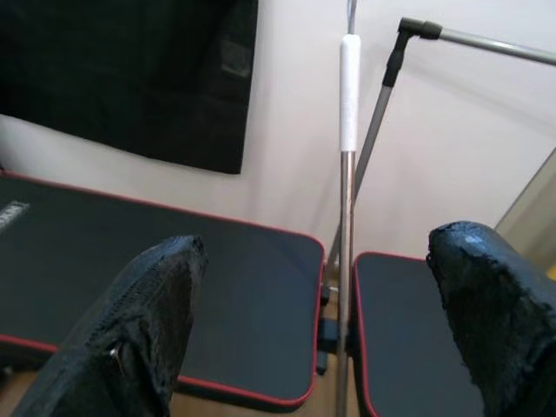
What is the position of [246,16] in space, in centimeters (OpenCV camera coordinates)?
(-6.4, -36.9, 68.4)

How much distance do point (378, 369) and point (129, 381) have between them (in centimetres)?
40.4

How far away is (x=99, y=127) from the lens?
85.0 cm

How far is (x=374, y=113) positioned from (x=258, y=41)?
11.49 inches

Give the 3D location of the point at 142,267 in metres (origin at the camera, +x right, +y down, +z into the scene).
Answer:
(-0.030, 0.014, 0.078)

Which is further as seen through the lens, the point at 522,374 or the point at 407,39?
the point at 407,39

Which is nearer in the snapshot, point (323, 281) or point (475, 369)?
point (475, 369)

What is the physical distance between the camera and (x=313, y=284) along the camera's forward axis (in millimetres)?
562

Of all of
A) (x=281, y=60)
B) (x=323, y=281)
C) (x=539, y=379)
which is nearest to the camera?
(x=539, y=379)

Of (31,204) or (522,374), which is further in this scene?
(31,204)

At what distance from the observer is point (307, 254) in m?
0.610

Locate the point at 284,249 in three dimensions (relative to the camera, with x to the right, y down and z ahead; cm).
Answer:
(1.0, 7.7, 61.1)

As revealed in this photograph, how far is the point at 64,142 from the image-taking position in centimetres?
92.4

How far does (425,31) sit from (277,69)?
0.317 m

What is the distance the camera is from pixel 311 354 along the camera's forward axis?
0.471 metres

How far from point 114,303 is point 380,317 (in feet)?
1.470

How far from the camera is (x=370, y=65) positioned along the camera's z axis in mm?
754

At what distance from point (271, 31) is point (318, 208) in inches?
18.78

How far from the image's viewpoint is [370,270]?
0.526m

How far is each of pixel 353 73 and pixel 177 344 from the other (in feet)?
1.485

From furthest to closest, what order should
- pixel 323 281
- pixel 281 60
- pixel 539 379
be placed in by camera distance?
pixel 281 60, pixel 323 281, pixel 539 379

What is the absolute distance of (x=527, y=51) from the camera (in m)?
0.556

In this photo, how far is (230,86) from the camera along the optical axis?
2.509ft
